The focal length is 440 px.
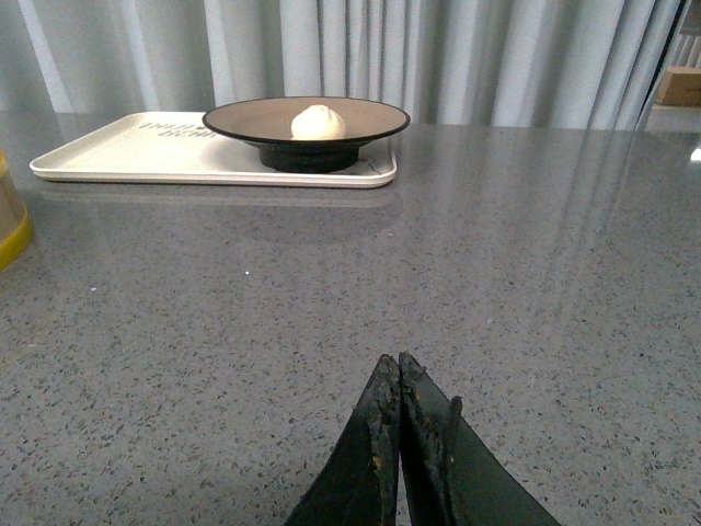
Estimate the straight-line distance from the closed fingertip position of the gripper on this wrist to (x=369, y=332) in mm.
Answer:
149

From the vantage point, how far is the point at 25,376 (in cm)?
21.6

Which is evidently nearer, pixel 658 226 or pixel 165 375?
pixel 165 375

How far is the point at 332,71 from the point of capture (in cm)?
65.7

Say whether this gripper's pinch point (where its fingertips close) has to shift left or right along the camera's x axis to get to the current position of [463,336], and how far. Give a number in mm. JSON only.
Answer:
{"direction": "right", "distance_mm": 56}

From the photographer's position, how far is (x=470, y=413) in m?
0.201

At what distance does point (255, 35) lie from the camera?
649 mm

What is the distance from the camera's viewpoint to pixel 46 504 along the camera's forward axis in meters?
0.162

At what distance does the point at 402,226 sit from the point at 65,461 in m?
0.276

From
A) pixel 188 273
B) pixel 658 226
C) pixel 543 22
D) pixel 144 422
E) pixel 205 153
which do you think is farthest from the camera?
pixel 543 22

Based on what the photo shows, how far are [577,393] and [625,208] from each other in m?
0.280

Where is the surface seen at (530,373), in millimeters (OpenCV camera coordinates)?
(93, 54, 224)

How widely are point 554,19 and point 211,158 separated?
511 mm

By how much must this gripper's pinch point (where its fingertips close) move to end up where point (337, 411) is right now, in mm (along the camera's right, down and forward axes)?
(-14, 43, 100)

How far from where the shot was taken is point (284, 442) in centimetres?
18.5

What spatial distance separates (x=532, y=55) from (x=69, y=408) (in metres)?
0.686

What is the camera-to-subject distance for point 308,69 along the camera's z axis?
65.7cm

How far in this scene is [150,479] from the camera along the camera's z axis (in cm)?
17.0

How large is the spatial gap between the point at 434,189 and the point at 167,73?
493mm

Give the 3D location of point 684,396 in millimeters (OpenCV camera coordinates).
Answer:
(163, 63, 212)

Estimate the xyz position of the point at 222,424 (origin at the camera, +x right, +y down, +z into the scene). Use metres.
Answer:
(-0.057, 0.069, 0.192)

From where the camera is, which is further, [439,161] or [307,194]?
[439,161]

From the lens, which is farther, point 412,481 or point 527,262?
point 527,262

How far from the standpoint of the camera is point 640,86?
64.1 centimetres

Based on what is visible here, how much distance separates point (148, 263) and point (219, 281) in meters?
0.061

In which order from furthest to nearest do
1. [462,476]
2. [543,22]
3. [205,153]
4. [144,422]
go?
[543,22]
[205,153]
[144,422]
[462,476]

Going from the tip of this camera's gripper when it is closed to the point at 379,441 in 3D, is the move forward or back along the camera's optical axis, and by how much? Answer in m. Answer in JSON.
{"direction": "back", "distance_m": 0.030}
